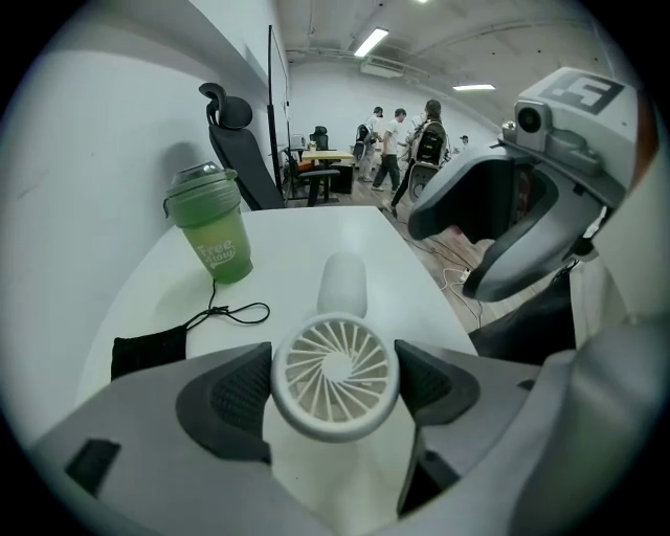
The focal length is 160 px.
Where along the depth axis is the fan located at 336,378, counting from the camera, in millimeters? Approx. 66 mm.
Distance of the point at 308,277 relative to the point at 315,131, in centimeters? Approx. 412.0 cm.
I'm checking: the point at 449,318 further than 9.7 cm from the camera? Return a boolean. True
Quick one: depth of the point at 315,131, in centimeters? Approx. 293.1 cm.
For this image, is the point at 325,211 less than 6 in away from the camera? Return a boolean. False
